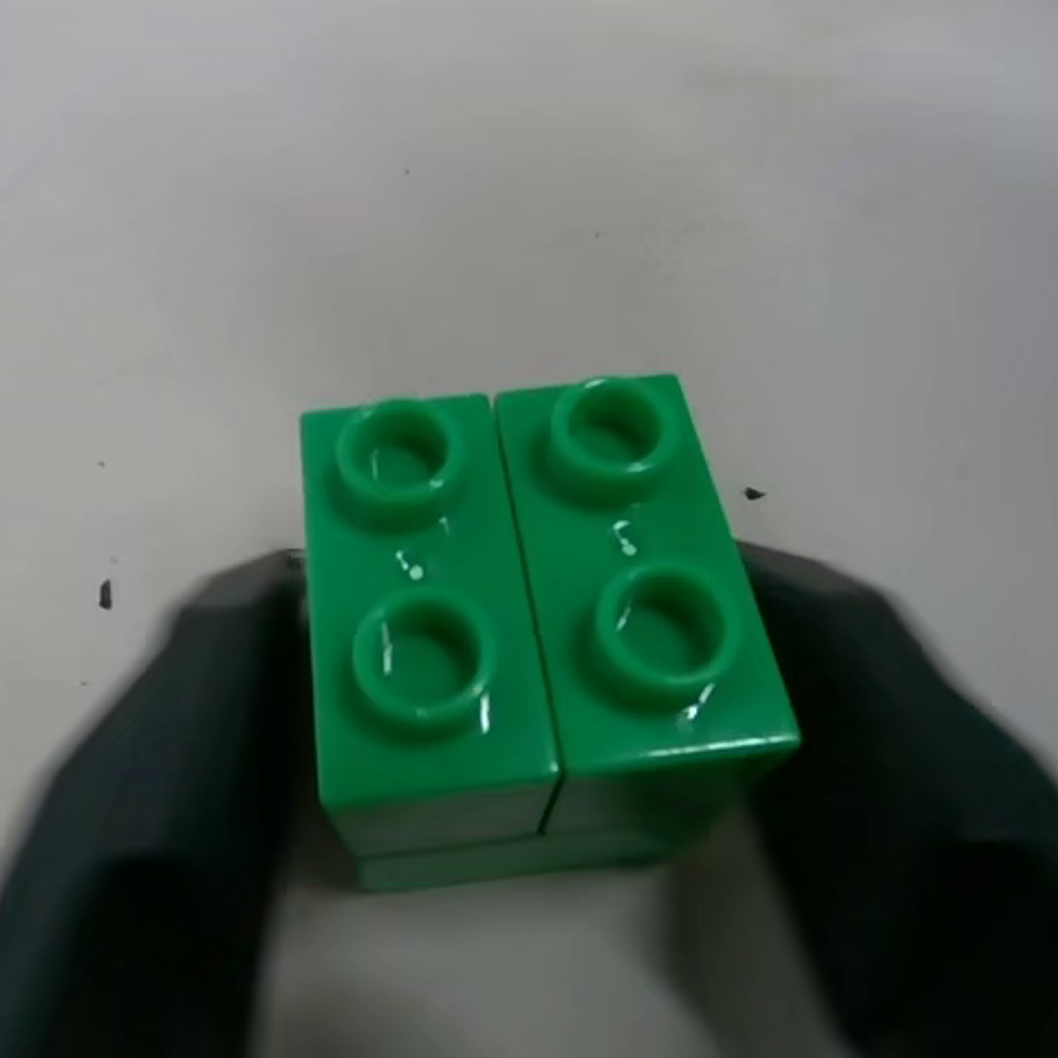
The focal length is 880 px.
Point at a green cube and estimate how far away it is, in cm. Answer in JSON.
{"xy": [435, 737], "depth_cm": 6.7}
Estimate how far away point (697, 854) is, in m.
0.086
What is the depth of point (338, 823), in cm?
7.1
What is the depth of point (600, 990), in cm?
8.1
